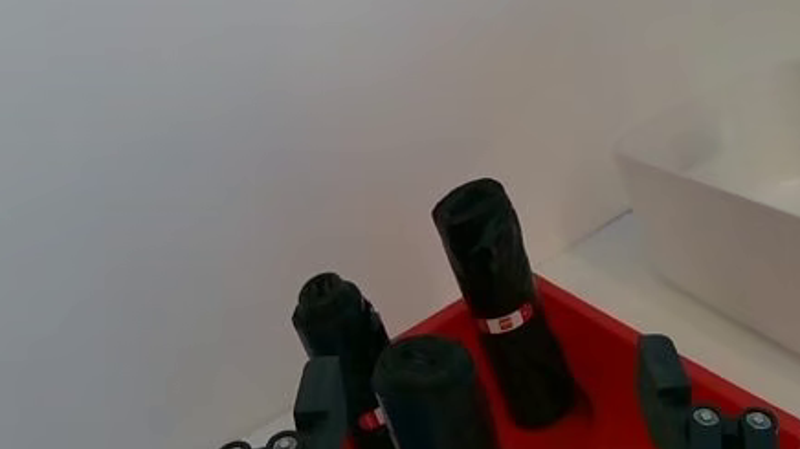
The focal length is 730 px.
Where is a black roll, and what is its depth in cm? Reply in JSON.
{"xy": [476, 217], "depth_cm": 38.6}
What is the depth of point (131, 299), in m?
0.464
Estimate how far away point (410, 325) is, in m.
0.574
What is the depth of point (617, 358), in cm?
41.1
